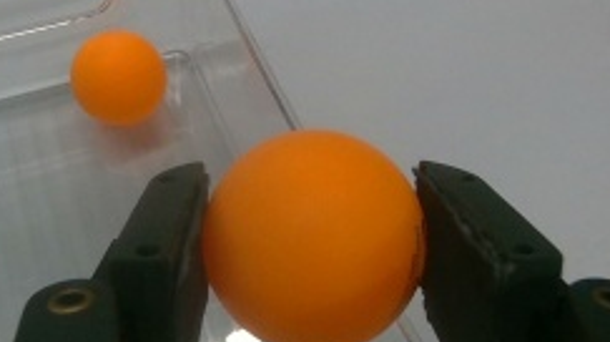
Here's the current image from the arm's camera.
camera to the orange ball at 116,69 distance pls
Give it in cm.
21.7 cm

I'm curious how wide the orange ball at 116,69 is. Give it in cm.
3.8 cm

